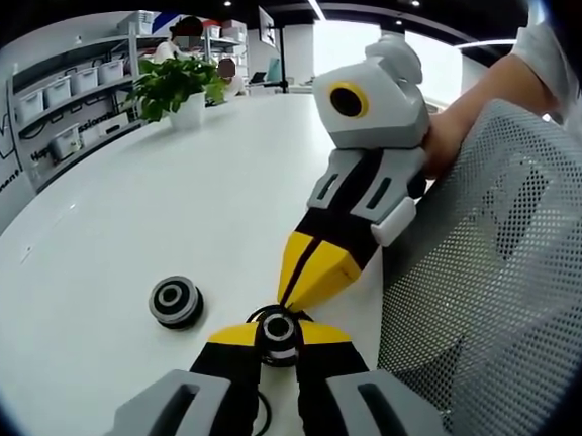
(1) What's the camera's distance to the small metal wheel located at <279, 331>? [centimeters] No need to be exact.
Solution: Around 12 centimeters.
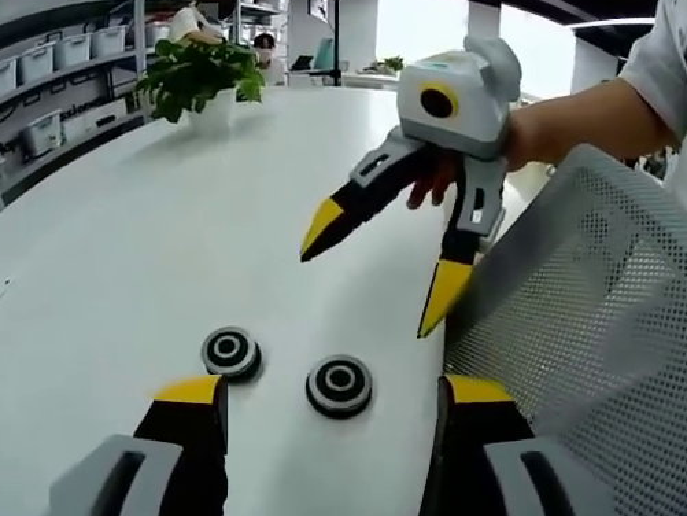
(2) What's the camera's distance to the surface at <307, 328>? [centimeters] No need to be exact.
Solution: Around 23 centimeters.
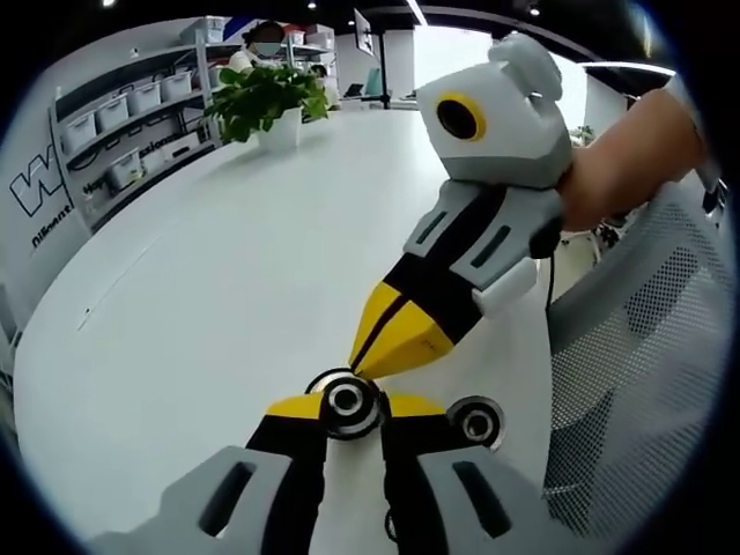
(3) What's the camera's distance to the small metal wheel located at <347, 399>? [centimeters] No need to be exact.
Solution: Around 13 centimeters.
